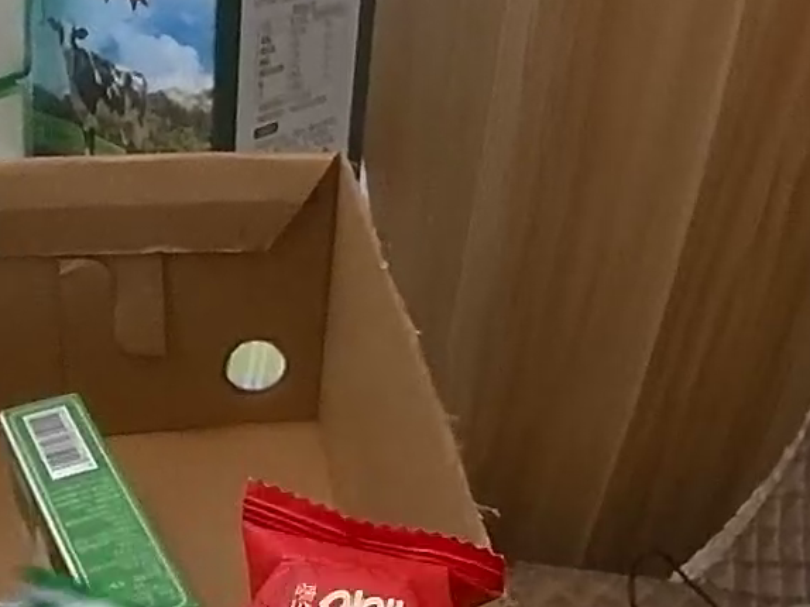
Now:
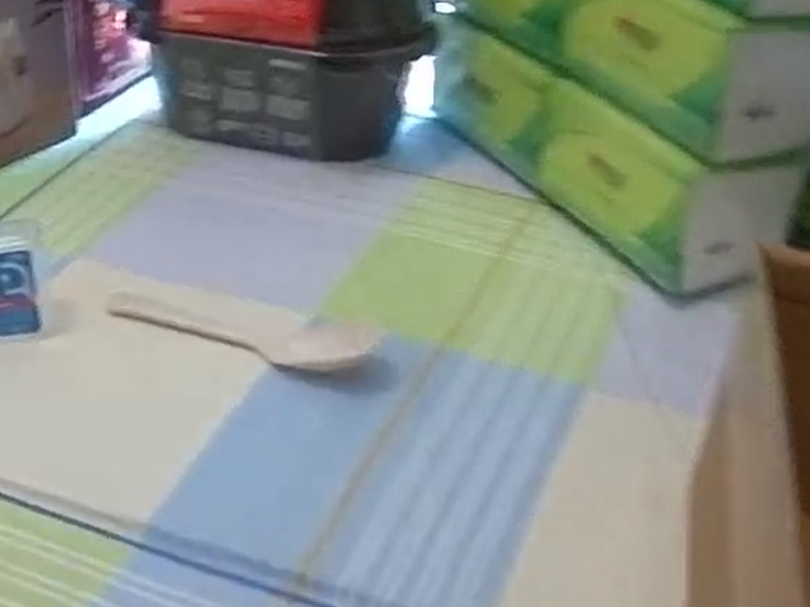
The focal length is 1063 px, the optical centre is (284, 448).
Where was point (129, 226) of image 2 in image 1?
out of view
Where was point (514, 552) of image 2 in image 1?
out of view
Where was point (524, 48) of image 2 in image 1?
out of view
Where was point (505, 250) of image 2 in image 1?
out of view
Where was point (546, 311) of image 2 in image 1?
out of view
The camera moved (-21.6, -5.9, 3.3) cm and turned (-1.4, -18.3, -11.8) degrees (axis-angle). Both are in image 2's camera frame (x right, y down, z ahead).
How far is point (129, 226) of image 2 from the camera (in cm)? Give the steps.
Match in image 1: out of view, so can't triangulate
Estimated depth ≈ 61.7 cm
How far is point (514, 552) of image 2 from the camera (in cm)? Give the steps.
Match in image 1: out of view, so can't triangulate
Estimated depth ≈ 42.8 cm
